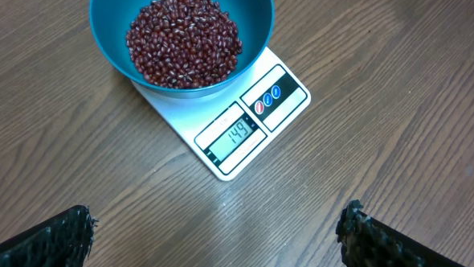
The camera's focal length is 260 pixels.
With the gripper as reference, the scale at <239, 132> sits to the right.
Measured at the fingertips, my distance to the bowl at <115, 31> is 9.4in.
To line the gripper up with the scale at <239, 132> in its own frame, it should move 0.9in right and 2.4in down.
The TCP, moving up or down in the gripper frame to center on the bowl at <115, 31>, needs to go 1.8in up.
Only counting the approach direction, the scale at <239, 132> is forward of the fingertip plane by 7.7in.
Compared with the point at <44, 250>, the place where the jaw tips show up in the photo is higher.
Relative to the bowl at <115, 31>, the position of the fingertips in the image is lower.
